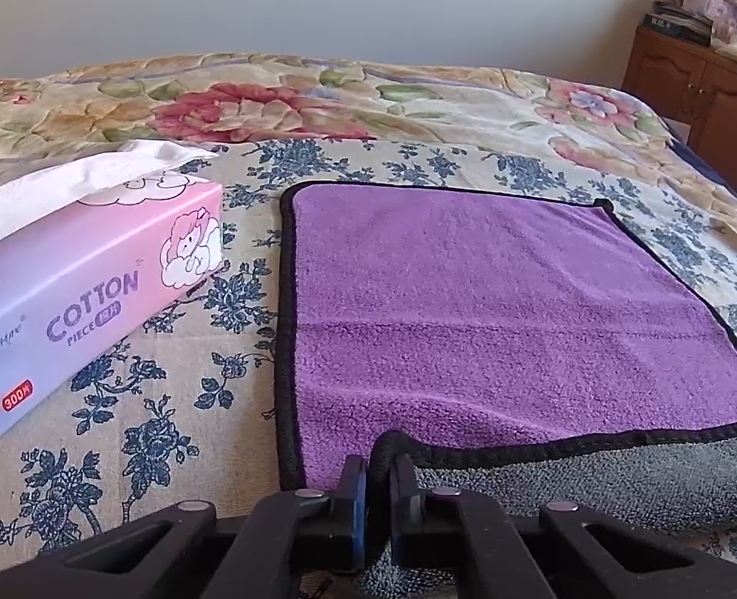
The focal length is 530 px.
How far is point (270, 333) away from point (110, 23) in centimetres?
156.8

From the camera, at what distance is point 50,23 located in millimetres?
1265

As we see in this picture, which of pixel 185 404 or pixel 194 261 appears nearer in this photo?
pixel 185 404

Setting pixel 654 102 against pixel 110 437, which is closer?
pixel 110 437

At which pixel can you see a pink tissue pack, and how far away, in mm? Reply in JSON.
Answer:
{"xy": [70, 293], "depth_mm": 192}

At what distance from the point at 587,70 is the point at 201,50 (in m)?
1.318

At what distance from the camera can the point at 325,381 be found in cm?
22.4

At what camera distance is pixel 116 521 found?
0.519 ft

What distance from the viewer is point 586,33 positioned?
5.260 ft

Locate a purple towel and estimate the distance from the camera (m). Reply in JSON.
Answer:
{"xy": [492, 313], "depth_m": 0.284}

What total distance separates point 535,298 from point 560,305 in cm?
1.6

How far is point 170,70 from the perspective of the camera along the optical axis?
743mm

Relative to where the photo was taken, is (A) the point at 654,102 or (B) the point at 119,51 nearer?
(B) the point at 119,51

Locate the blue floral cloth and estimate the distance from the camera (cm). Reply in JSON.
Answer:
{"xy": [105, 478], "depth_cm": 17.2}

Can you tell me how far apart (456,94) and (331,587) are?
0.793m

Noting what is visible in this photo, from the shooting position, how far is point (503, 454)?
17.8 cm

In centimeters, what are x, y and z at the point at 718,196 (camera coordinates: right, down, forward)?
(53.2, -17.0, 67.5)

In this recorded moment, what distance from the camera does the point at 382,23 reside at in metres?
1.509

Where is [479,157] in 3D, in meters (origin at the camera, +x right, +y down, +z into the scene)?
(0.110, -0.144, 0.511)

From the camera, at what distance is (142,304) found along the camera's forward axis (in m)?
0.237
